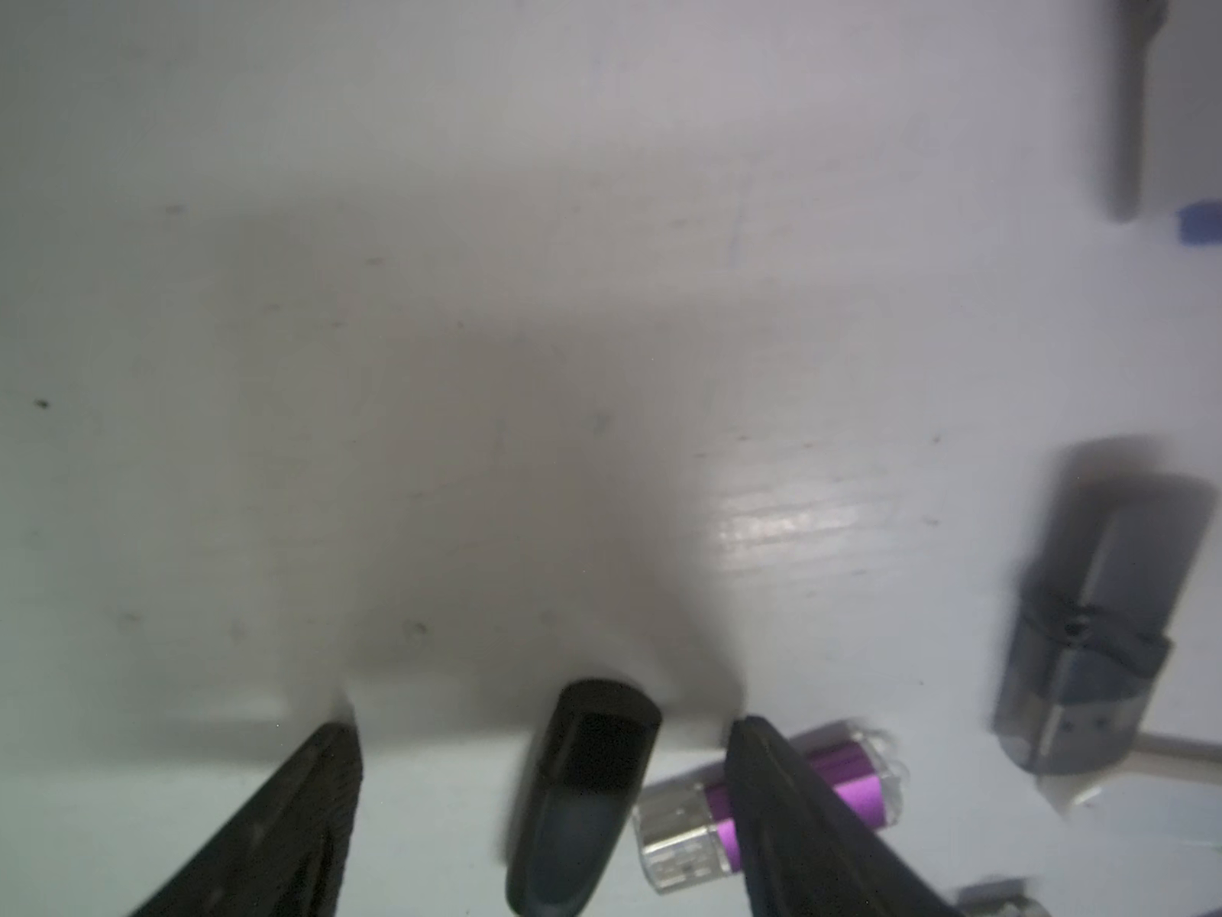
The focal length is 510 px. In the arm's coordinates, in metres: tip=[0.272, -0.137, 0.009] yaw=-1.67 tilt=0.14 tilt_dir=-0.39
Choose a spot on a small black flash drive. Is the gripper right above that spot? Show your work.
Small black flash drive: at (583, 795)
Spot straight below the gripper: (551, 744)
Gap right in the picture ≈ 0.005 m
Gap up in the picture ≈ 0.000 m
Picture right, in the arm's axes = (cos(yaw), sin(yaw)) = (cos(-1.67), sin(-1.67)) = (-0.099, -0.995)
Picture up, in the arm's axes = (-sin(yaw), cos(yaw)) = (0.995, -0.099)
Move = gap right × picture right + gap up × picture up = 0.005 × (-0.099, -0.995) + 0.000 × (0.995, -0.099) = (0.000, -0.005) m
Goal = tip + move = (0.272, -0.137) + (0.000, -0.005) = (0.272, -0.142) m
Length of the move = √(0.000² + (-0.005)²) = 0.005 m
Lined up (within 0.02 m)? 0.005 < 0.02, so yes
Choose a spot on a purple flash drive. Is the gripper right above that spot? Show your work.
Purple flash drive: at (847, 774)
Spot straight below the gripper: (551, 744)
Gap right in the picture ≈ 0.054 m
Gap up in the picture ≈ -0.003 m
Picture right, in the arm's axes = (cos(yaw), sin(yaw)) = (cos(-1.67), sin(-1.67)) = (-0.099, -0.995)
Picture up, in the arm's axes = (-sin(yaw), cos(yaw)) = (0.995, -0.099)
Move = gap right × picture right + gap up × picture up = 0.054 × (-0.099, -0.995) + (-0.003) × (0.995, -0.099) = (-0.008, -0.053) m
Goal = tip + move = (0.272, -0.137) + (-0.008, -0.053) = (0.264, -0.190) m
Length of the move = √((-0.008)² + (-0.053)²) = 0.054 m
Lined up (within 0.02 m)? 0.054 ≥ 0.02, so no
